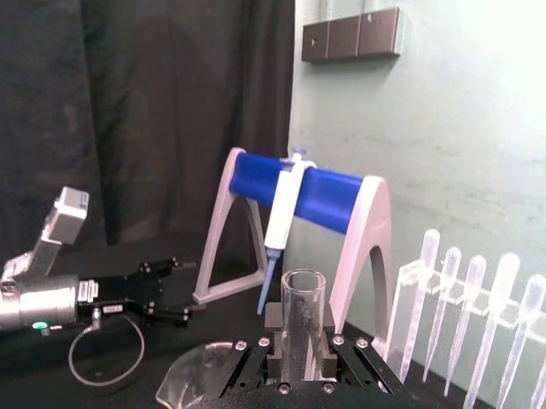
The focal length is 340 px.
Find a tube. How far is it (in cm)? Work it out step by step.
Pixel: (305, 358)
Endpoints: (282, 325), (322, 325)
Apparent size = 322 − 282 = 40 px
Real size ≈ 1.7 cm
Depth = focal length × real size / apparent size = 340 × 1.7 / 40 = 14.4 cm
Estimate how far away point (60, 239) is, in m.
0.327
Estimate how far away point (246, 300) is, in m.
0.628
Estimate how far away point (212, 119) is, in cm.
88.7
